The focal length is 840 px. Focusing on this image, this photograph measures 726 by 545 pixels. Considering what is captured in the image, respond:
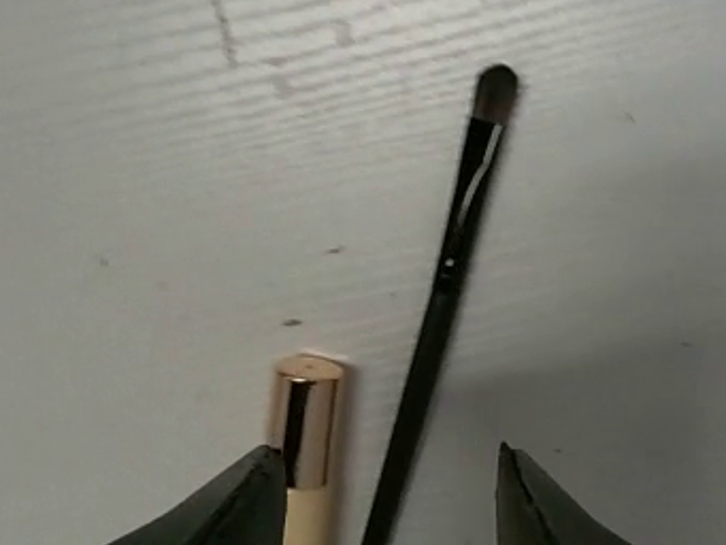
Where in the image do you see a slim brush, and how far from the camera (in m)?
(424, 352), 0.200 m

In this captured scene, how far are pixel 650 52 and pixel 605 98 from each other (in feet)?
0.042

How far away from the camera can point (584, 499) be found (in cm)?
20.0

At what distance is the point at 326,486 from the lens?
0.206 meters

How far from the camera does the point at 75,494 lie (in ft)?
0.774

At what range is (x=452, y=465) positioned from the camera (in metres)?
0.207

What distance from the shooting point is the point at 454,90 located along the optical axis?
0.190 metres

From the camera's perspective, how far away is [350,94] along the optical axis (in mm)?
196

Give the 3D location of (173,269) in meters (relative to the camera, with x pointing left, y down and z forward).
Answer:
(0.047, 0.000, 0.215)

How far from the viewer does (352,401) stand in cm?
21.0

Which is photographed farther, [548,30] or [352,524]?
[352,524]

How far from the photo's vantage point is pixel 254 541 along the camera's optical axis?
118 millimetres

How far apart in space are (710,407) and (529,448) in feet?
0.145

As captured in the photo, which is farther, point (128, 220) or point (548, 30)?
point (128, 220)

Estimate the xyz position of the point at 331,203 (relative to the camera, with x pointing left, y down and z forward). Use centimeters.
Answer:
(0.7, -1.6, 20.2)

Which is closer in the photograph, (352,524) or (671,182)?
(671,182)

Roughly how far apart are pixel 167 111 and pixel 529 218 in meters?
0.089
